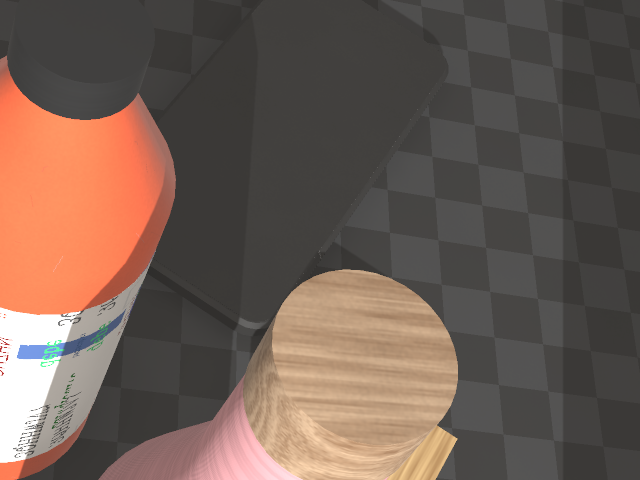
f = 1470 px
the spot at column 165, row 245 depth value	49.1 centimeters.
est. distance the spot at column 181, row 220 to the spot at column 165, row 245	1.2 centimeters.
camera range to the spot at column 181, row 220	49.8 centimeters.
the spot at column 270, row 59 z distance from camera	54.8 centimeters.
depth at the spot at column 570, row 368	52.5 centimeters.
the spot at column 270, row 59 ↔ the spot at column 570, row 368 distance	15.8 centimeters.
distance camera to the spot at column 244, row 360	48.6 centimeters.
